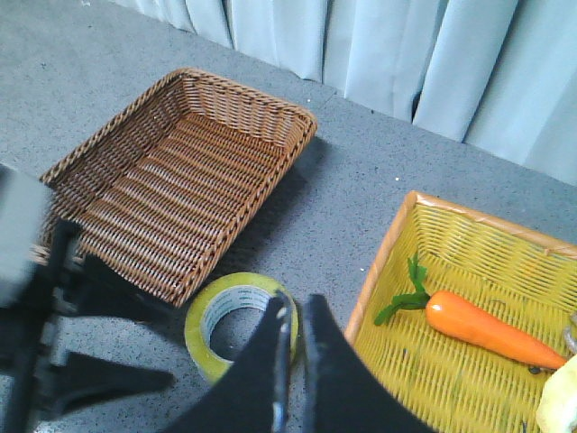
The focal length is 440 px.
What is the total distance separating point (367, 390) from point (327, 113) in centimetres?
63.8

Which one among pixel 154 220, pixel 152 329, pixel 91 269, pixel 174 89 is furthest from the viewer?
pixel 174 89

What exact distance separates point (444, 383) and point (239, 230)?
0.832 feet

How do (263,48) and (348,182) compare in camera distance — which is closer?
(348,182)

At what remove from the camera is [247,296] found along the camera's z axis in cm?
46.8

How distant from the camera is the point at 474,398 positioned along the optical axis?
0.421 meters

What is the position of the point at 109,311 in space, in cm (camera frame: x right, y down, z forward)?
(-12.4, 7.1, 30.2)

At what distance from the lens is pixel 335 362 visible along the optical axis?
0.080m

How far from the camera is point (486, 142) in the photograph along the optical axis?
0.633 m

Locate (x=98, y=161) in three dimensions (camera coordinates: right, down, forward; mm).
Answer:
(-241, -56, 554)

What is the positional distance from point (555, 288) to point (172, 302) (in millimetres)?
394

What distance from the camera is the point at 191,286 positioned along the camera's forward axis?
429mm

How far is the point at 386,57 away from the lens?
23.19 inches

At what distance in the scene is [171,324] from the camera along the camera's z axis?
18.63 inches

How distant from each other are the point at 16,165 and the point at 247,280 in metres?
0.390

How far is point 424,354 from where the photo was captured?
0.445 metres

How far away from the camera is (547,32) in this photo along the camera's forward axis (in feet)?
1.631

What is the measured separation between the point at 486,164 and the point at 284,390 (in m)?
0.613

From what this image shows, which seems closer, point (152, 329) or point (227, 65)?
point (152, 329)

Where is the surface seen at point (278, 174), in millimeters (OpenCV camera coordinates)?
(-16, -38, 515)

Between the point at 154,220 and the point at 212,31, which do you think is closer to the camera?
the point at 154,220

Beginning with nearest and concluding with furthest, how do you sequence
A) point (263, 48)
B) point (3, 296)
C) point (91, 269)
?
point (3, 296), point (91, 269), point (263, 48)

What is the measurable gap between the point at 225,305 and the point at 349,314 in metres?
0.133
